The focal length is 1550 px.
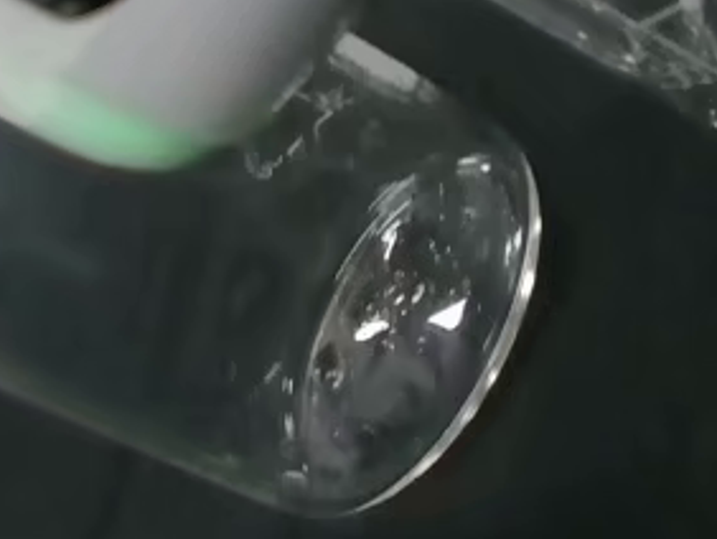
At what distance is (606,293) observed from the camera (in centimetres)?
18.8

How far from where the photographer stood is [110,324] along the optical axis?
197 millimetres

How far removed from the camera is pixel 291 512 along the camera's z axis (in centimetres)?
22.9

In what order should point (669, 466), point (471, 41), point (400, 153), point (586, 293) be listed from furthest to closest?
point (471, 41)
point (400, 153)
point (586, 293)
point (669, 466)

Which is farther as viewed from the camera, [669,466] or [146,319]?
[146,319]

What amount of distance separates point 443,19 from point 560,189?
6.3cm

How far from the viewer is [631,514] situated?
0.168 metres

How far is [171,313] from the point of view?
0.202 meters

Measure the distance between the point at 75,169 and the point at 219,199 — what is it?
23 millimetres

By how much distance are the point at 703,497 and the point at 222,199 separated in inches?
2.93

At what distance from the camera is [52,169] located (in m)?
0.184

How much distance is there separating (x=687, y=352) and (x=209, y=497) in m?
0.106

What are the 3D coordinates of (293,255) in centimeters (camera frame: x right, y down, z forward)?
(-0.9, -0.2, 21.4)

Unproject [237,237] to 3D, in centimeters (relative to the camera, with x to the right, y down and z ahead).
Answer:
(-1.6, -0.4, 20.6)

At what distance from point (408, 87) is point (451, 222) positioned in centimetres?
2.1

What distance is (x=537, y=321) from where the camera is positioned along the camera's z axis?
197 millimetres

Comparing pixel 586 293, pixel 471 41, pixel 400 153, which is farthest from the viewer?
pixel 471 41

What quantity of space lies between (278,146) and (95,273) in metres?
0.031

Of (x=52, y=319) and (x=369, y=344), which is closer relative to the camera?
(x=52, y=319)

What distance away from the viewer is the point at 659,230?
185 mm

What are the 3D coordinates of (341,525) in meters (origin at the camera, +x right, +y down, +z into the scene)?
(-0.002, 0.035, 0.216)

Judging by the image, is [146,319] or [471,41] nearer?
[146,319]

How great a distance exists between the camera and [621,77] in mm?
205
